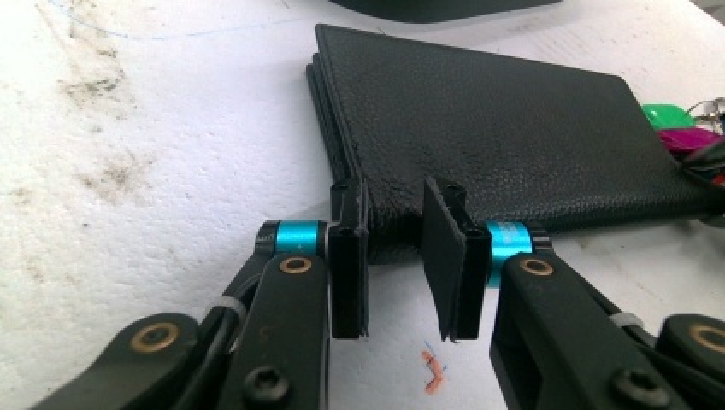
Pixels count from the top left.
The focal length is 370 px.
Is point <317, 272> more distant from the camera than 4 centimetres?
yes

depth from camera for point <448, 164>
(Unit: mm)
118

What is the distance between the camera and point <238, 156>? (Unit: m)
0.126

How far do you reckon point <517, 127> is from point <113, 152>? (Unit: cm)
14.1

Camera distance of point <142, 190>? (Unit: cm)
10.9

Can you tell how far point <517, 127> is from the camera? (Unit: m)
0.145

